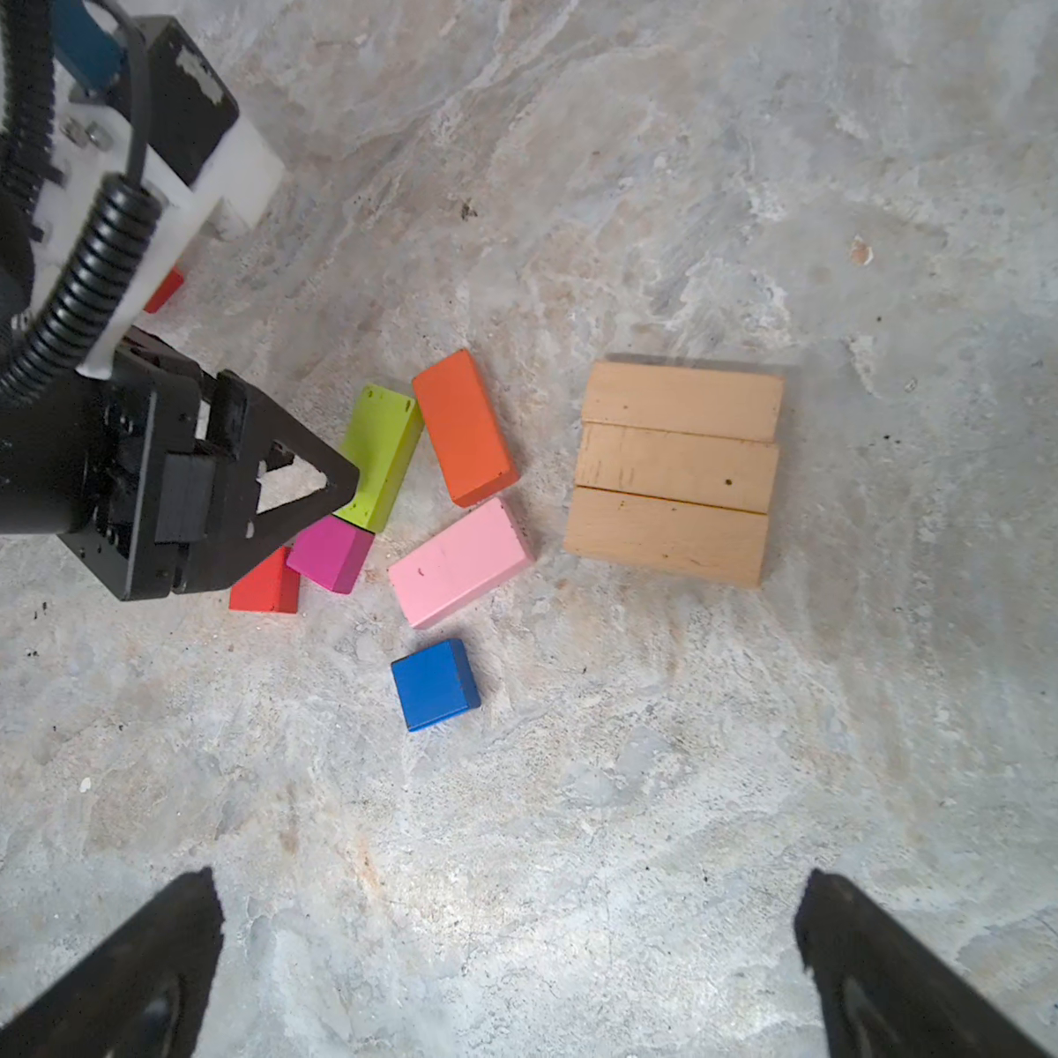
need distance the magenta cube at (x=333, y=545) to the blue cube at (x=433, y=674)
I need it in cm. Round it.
around 8 cm

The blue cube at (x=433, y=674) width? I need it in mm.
around 33 mm

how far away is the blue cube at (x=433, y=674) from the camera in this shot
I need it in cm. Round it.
around 25 cm

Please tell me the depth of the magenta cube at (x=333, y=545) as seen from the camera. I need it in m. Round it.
around 0.28 m

